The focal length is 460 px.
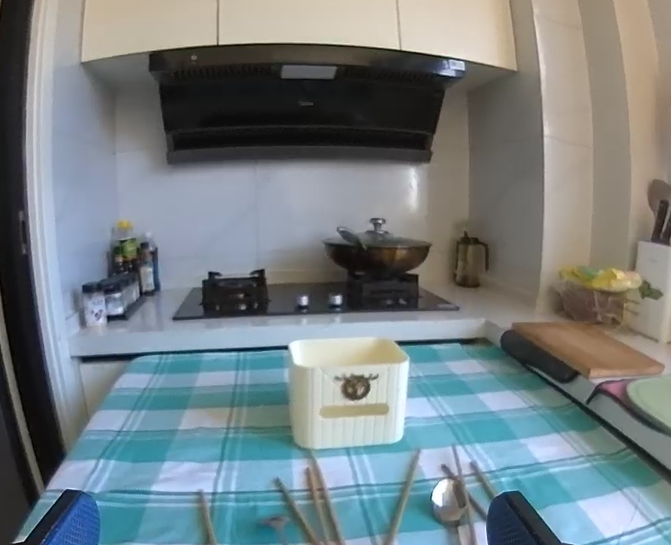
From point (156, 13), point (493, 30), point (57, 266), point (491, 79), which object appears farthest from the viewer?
point (491, 79)

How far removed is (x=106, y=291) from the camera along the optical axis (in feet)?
3.53

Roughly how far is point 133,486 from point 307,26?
46.37 inches

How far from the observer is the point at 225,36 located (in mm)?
1119

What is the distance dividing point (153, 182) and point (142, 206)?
92 millimetres

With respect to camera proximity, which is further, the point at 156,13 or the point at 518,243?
the point at 518,243

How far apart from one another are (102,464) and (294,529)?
0.30 m

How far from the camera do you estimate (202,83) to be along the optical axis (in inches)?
50.00

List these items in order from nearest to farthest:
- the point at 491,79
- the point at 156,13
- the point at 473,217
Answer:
the point at 156,13 → the point at 491,79 → the point at 473,217

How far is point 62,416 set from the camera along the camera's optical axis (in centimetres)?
90.9

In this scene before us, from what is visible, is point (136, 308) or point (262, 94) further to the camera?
point (262, 94)

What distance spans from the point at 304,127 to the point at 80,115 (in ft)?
2.25

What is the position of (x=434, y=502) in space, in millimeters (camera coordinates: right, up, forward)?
(119, -257, 472)

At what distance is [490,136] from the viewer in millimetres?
1501

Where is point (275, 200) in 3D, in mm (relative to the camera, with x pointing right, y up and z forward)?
(-203, 252, 1583)

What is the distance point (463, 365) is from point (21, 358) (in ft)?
3.31

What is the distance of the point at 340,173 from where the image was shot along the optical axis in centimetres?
161.2

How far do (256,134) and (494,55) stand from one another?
79.1cm

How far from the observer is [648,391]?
2.056 ft

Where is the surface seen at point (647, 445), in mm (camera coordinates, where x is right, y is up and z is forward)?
(484, -230, 548)

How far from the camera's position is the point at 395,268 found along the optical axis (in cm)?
129.3

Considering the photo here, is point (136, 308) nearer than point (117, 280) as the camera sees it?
No

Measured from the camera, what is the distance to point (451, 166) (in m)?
1.68
